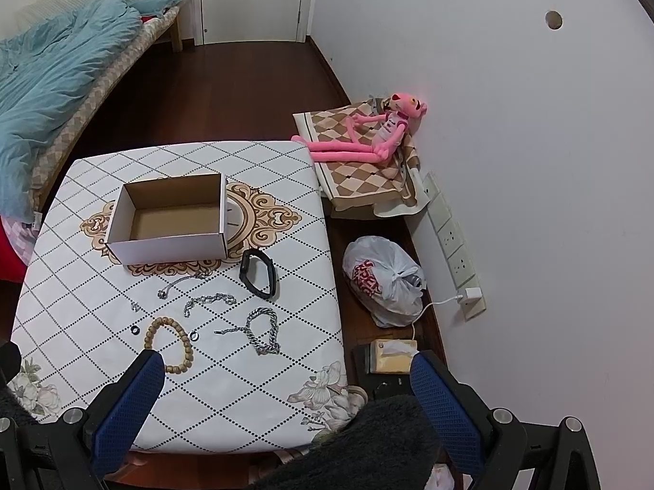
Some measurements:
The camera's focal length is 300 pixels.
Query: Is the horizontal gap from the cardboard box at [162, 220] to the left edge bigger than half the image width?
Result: no
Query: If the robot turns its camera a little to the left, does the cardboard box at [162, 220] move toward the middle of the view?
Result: yes
